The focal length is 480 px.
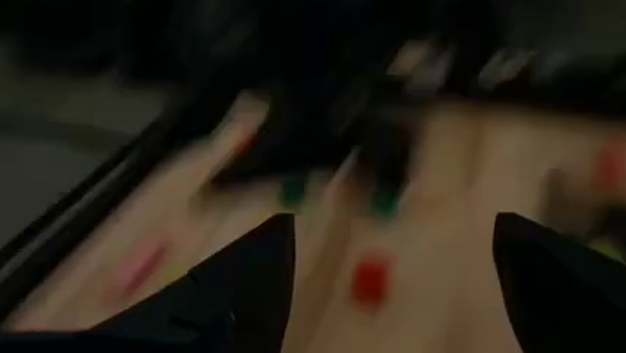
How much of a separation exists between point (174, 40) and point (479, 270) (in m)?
2.40

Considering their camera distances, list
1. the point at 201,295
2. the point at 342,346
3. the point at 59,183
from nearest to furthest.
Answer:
the point at 201,295 → the point at 342,346 → the point at 59,183

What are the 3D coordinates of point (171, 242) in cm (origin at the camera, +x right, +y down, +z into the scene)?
(-14.7, 6.9, 51.7)

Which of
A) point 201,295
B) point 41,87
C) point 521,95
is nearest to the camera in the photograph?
point 201,295

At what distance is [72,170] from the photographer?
2.12 meters

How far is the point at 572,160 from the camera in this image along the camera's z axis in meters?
0.59

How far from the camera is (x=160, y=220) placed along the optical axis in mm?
545

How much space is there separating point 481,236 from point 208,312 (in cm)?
47.5

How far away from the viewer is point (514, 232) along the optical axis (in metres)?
0.09

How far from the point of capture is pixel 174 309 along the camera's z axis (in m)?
0.07

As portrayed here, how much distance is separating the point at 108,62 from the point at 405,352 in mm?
2884

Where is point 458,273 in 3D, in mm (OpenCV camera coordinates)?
(144, 95, 458)

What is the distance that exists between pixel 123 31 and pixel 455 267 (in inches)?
101.79

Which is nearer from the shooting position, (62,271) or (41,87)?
(62,271)

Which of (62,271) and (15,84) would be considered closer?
(62,271)

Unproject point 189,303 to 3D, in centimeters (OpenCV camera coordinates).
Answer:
(-1.7, 1.7, 6.7)

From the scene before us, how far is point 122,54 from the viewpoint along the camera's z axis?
2.71m

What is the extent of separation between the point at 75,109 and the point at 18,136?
0.975 ft

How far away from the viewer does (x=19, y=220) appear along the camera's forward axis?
6.140 feet

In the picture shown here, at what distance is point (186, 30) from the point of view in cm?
249.8

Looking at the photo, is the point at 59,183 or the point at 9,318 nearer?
the point at 9,318

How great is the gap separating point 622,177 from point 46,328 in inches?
24.87

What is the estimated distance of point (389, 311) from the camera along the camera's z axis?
1.414 feet
